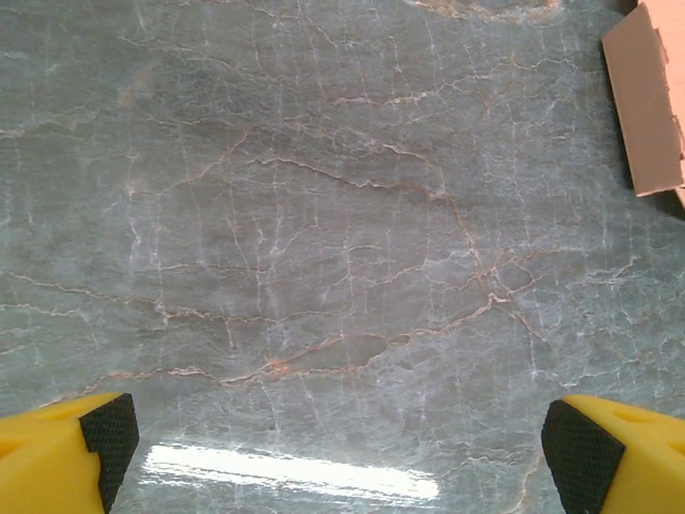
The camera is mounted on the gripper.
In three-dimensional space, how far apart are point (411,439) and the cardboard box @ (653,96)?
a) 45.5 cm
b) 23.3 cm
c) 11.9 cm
b
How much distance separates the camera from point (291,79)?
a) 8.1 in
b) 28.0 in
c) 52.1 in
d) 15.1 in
a
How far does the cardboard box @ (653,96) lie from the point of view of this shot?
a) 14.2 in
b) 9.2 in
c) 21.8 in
b
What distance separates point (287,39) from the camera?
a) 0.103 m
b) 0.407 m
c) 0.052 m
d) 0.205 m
d
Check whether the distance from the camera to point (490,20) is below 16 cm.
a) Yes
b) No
b
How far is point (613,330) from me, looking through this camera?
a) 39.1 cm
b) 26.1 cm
b
